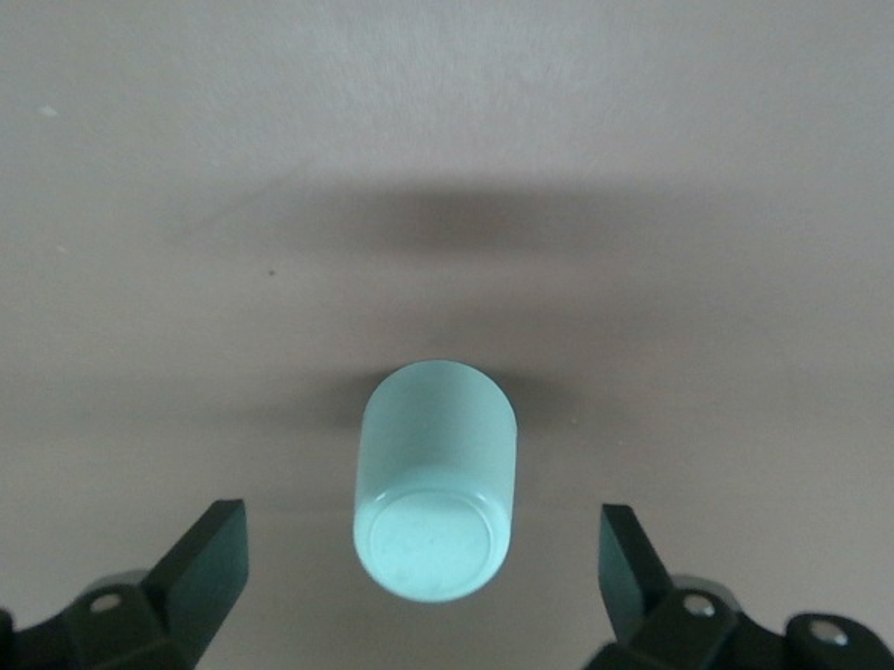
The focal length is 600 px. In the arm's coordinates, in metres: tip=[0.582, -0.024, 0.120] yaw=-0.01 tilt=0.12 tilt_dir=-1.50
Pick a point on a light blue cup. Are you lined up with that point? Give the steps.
Light blue cup: pixel (440, 425)
Where the gripper would land: (439, 384)
Gap right in the picture ≈ 0.000 m
Gap up in the picture ≈ -0.007 m
Picture right, in the arm's axes = (cos(yaw), sin(yaw)) = (cos(-0.01), sin(-0.01)) = (1.000, -0.010)
Picture up, in the arm's axes = (-sin(yaw), cos(yaw)) = (0.010, 1.000)
Move = gap right × picture right + gap up × picture up = 0.000 × (1.000, -0.010) + (-0.007) × (0.010, 1.000) = (0.000, -0.007) m
New position = tip + move = (0.582, -0.024) + (0.000, -0.007) = (0.582, -0.031) m
Length of the move = √(0.000² + (-0.007)²) = 0.007 m
Lined up (within 0.02 m)? 0.007 < 0.02, so yes
